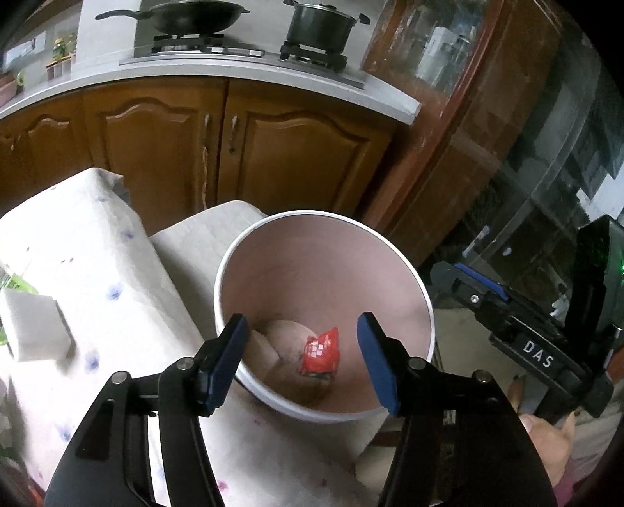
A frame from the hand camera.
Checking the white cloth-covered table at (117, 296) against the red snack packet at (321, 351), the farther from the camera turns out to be the red snack packet.
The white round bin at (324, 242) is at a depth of 280 millimeters.
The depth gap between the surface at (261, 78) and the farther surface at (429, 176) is 103 millimeters.
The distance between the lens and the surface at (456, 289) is 130 millimeters.
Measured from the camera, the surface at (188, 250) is 449 millimeters away.
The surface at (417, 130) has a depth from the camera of 538 millimeters.
